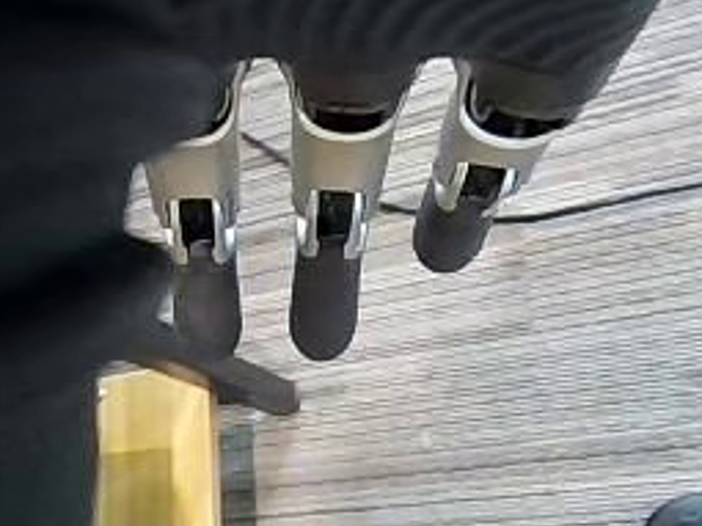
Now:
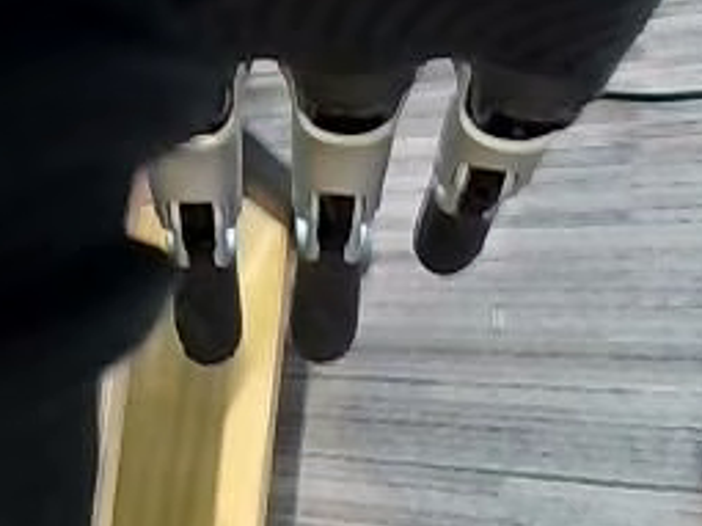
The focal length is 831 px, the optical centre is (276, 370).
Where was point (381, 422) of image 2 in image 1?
out of view
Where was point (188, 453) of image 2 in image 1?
out of view
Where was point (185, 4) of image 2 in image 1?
on the gripper
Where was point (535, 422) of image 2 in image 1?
out of view
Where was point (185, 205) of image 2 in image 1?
on the gripper
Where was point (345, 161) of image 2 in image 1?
on the gripper
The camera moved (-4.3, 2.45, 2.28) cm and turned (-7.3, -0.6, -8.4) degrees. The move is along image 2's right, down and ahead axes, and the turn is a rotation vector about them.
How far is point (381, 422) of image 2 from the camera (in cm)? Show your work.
In image 1: out of view, so can't triangulate
Estimated depth ≈ 60.7 cm
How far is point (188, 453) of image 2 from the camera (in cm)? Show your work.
In image 1: out of view, so can't triangulate
Estimated depth ≈ 55.6 cm
